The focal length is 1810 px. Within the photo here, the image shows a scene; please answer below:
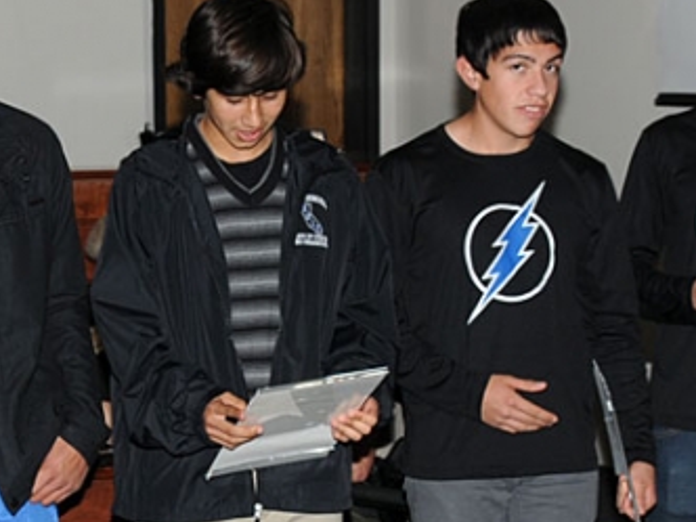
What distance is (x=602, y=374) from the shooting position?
348cm

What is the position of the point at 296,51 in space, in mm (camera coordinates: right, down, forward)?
(-88, -358, 3095)

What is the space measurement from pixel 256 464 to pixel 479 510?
53 centimetres

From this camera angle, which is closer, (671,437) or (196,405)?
(196,405)

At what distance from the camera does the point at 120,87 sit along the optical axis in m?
8.55

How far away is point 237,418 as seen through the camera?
116 inches

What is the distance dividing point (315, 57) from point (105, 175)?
4128 mm

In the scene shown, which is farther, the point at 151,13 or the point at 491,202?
the point at 151,13

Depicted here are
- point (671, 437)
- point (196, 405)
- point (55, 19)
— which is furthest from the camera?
point (55, 19)

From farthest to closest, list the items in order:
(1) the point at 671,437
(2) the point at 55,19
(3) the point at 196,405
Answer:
(2) the point at 55,19 → (1) the point at 671,437 → (3) the point at 196,405

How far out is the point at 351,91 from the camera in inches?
364

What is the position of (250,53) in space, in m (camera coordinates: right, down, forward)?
(-0.16, -0.35, 3.03)

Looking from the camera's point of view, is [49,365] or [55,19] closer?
[49,365]

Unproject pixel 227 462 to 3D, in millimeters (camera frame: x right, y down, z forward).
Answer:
(-202, 337, 3033)

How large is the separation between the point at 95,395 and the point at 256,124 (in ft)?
1.77

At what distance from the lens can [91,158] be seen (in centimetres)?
851

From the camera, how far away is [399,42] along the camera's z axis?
30.0 feet

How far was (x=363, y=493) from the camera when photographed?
450cm

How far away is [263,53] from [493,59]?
57 centimetres

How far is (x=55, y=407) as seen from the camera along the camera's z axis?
10.0 feet

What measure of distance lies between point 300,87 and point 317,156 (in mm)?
5860

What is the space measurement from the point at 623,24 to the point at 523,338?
4075 mm

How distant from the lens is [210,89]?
309cm
